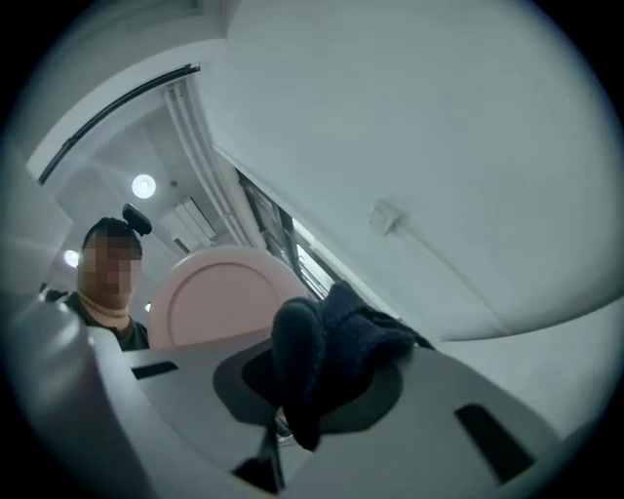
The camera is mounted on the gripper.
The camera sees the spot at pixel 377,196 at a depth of 41.5 cm.
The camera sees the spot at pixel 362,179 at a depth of 42.2 cm.
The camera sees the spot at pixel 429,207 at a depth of 30.2 cm.
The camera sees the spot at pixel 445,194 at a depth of 25.3 cm.
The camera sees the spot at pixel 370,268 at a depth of 62.9 cm.
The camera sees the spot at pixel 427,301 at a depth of 44.7 cm.
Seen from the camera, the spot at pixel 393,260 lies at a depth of 50.1 cm.
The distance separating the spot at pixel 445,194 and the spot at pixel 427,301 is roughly 39.0 cm.
